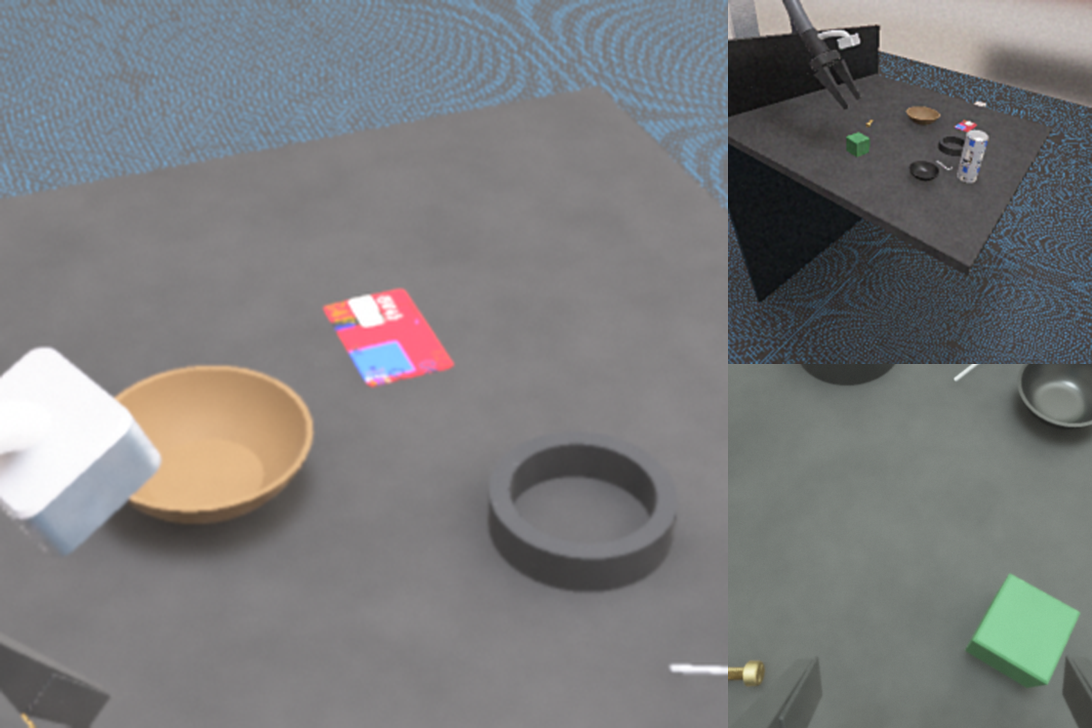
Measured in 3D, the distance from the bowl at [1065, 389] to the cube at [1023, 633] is 239 millimeters.
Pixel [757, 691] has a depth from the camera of 252 millimeters.
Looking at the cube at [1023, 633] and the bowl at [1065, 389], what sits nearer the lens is the cube.
